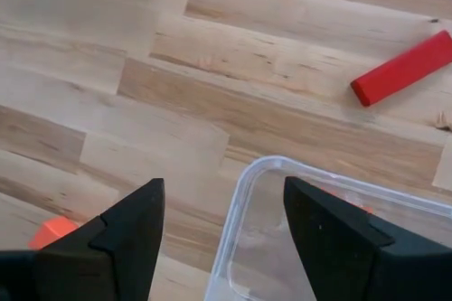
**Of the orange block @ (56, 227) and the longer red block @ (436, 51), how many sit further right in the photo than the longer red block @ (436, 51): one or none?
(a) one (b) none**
b

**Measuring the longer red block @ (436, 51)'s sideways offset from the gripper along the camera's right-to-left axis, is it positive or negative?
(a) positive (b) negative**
b

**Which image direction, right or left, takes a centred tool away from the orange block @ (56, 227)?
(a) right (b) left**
a

